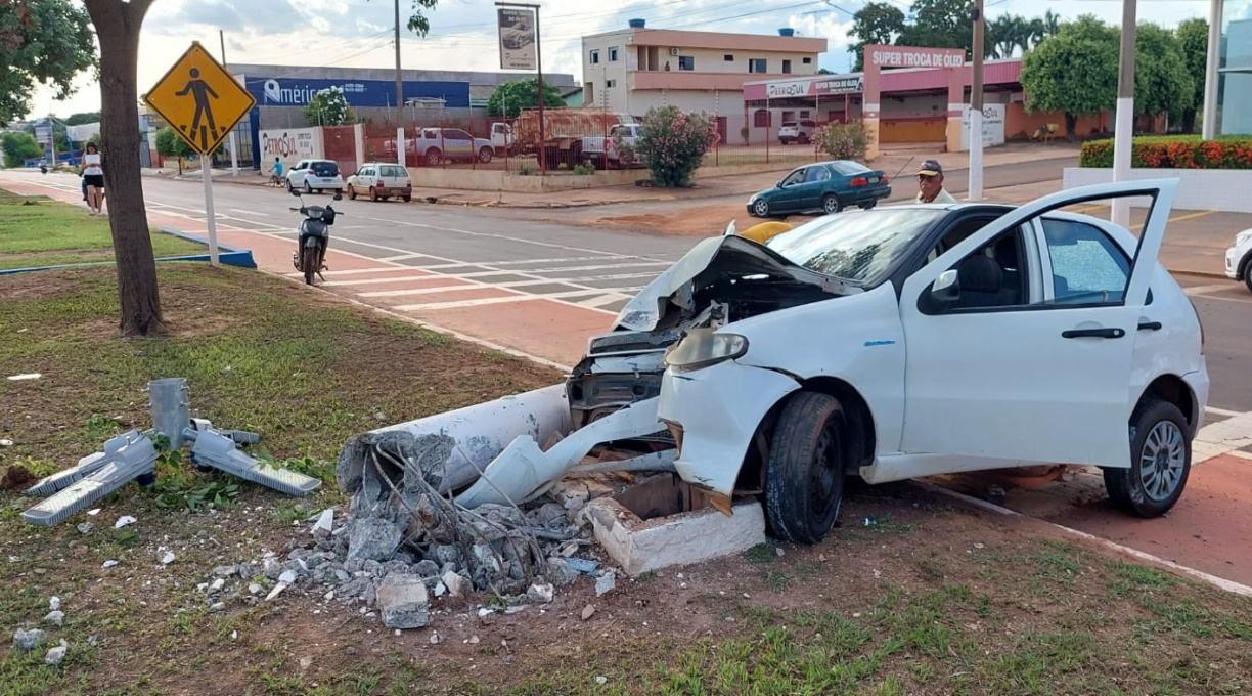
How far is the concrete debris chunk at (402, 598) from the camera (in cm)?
396.7
